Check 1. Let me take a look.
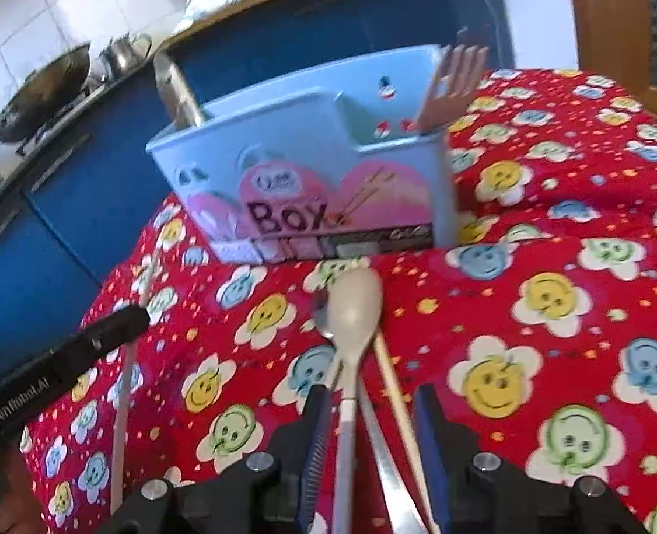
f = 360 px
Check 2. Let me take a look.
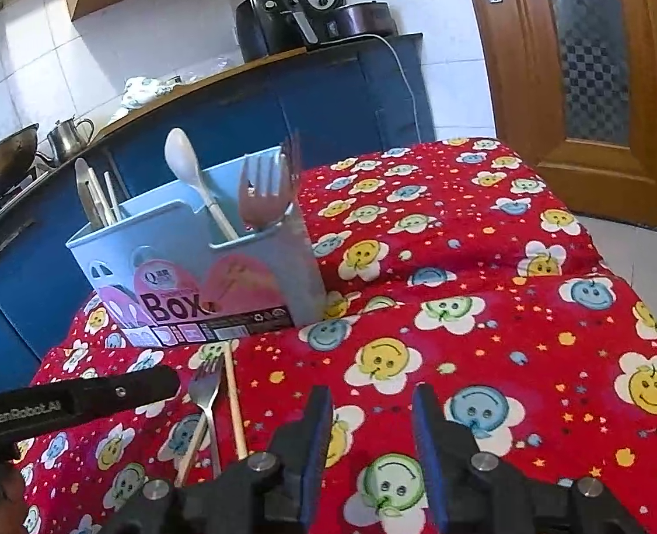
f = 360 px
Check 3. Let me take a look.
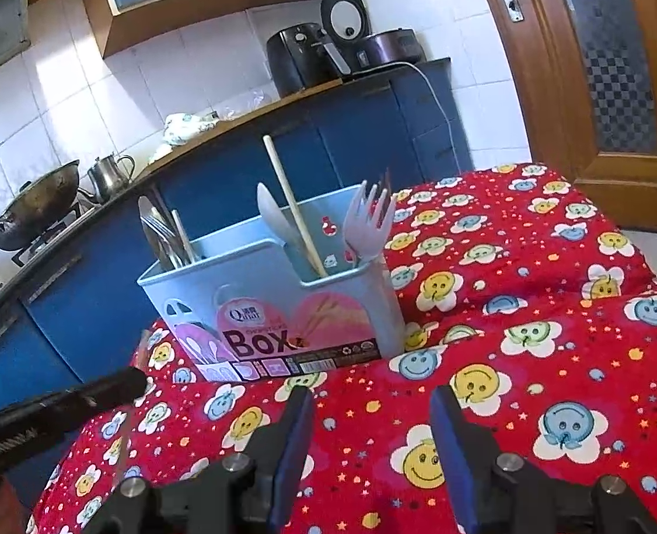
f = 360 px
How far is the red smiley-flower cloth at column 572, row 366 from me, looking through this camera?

6.3 in.

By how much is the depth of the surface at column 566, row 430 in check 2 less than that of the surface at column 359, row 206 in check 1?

3.3 in.

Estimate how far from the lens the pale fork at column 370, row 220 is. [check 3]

7.4 in.

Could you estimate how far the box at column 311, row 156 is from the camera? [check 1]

7.1 in.

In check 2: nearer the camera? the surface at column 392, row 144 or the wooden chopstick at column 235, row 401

The wooden chopstick at column 235, row 401.

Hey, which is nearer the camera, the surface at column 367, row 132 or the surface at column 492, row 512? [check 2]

The surface at column 492, row 512.

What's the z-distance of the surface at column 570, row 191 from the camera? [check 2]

44.8 in.

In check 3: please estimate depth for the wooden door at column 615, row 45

29.1 in.

